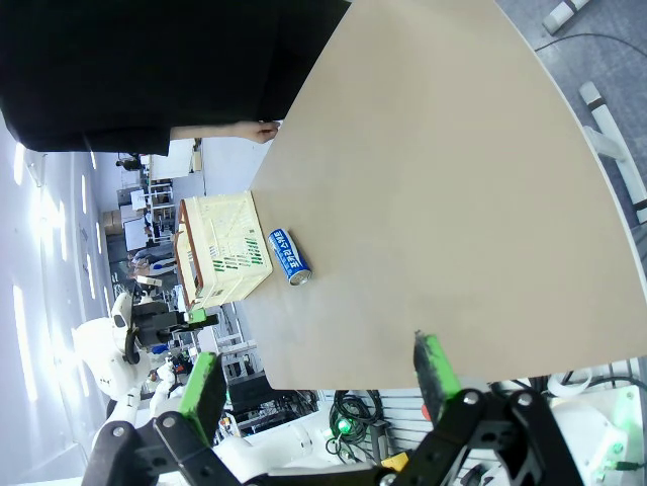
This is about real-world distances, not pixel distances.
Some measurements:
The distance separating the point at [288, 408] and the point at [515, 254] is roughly 3.31 m.
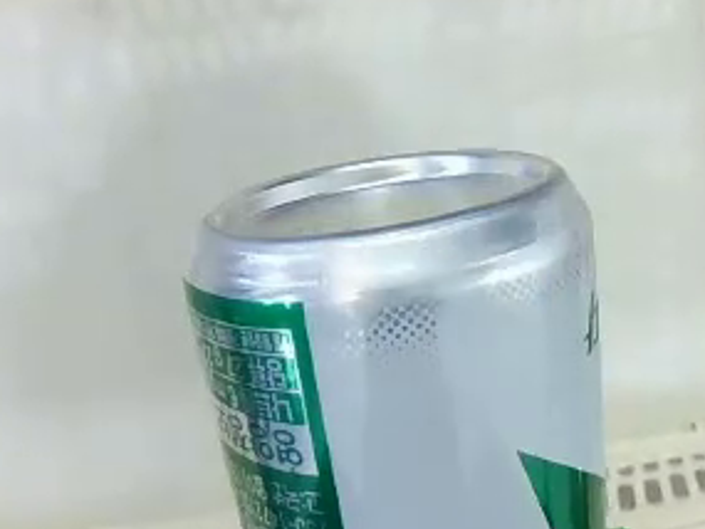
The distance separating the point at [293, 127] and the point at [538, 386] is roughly 0.27 m.
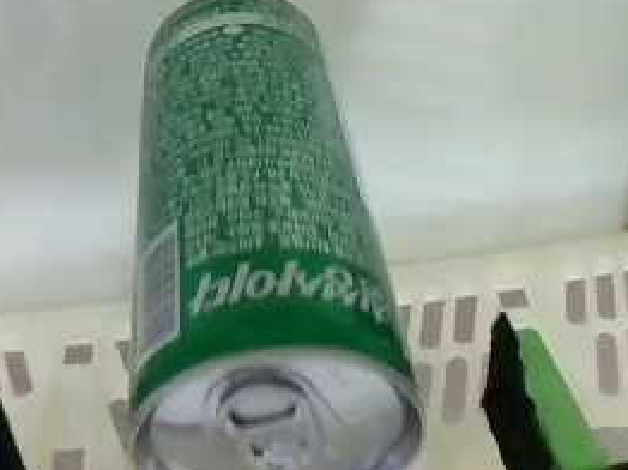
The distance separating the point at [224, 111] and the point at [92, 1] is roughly 0.07 m.
